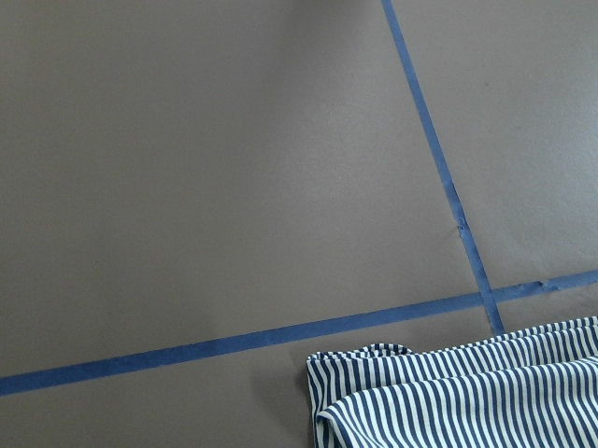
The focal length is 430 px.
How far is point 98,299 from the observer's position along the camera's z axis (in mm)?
269

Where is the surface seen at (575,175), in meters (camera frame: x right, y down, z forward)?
(0.239, -0.044, 0.376)

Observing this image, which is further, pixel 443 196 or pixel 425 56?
pixel 425 56

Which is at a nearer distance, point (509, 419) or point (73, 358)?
point (73, 358)

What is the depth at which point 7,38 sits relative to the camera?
0.317 metres

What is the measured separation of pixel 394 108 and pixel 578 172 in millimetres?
173

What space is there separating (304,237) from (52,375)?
0.175m

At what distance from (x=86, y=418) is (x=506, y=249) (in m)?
0.309

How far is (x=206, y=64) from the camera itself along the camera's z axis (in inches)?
13.50

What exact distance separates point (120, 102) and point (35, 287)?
0.467 ft

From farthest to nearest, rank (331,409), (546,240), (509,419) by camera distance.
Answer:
(546,240), (509,419), (331,409)

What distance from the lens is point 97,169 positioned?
0.974 feet

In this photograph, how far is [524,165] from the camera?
0.369 m

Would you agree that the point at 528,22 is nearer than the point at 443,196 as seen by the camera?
No

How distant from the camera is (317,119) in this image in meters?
0.345

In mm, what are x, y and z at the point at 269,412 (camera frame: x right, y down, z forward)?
(-18, 113, 265)

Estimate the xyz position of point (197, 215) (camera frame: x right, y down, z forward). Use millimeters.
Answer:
(-70, -8, 299)

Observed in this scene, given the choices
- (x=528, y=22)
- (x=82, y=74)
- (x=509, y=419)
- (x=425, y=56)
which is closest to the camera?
(x=509, y=419)

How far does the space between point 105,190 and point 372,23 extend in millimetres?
272

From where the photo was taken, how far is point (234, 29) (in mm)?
360

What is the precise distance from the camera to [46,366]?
25.0cm

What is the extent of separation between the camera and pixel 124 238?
0.284m

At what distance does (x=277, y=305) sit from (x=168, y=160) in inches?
5.06
